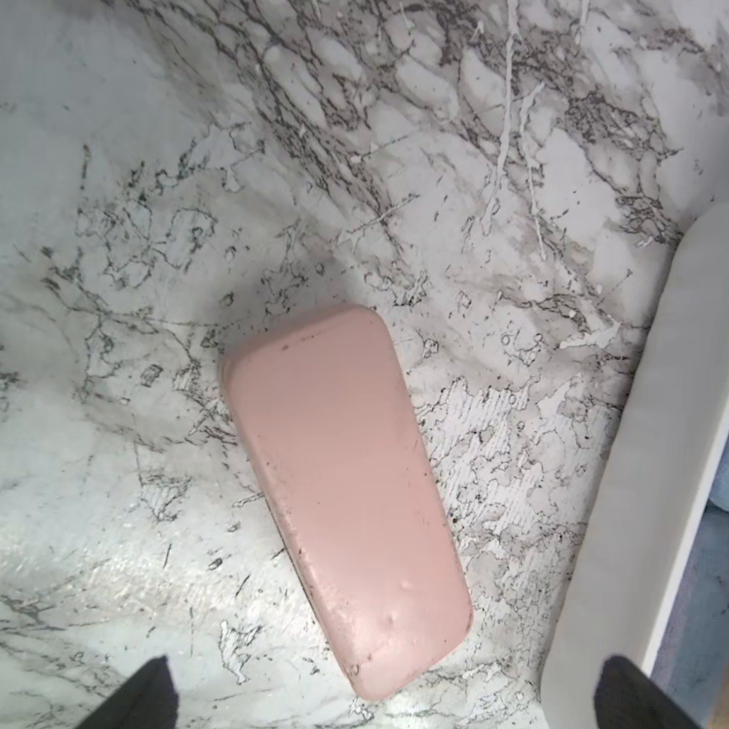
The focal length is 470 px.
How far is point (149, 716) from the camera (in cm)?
8.4
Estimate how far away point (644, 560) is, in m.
0.235
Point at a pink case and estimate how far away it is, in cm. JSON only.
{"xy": [312, 381], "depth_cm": 17.8}
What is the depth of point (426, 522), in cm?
20.9
